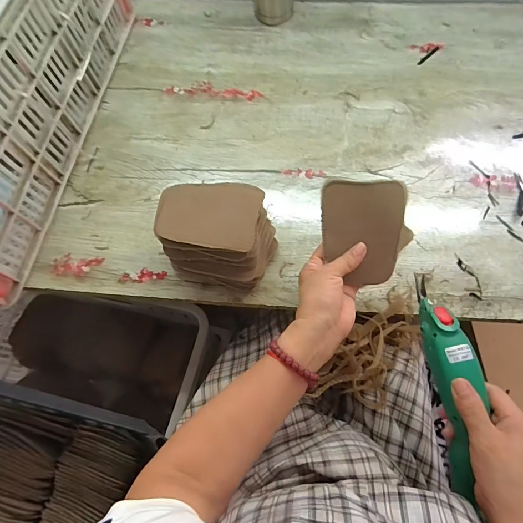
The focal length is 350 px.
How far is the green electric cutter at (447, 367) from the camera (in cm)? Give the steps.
Edge pixels: (424, 278), (469, 502)
Physical span parallel to the image plane: about 23.5 cm
Apparent span = sqrt((469 - 424)^2 + (502 - 278)^2) = 228 px
Depth = focal length * physical span / apparent span = 350 * 23.5 / 228 = 36.1 cm
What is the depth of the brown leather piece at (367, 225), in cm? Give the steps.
Edge pixels: (359, 181), (359, 288)
Physical span parallel to the image plane: about 12.0 cm
Apparent span = 288 - 181 = 107 px
Depth = focal length * physical span / apparent span = 350 * 12.0 / 107 = 39.3 cm
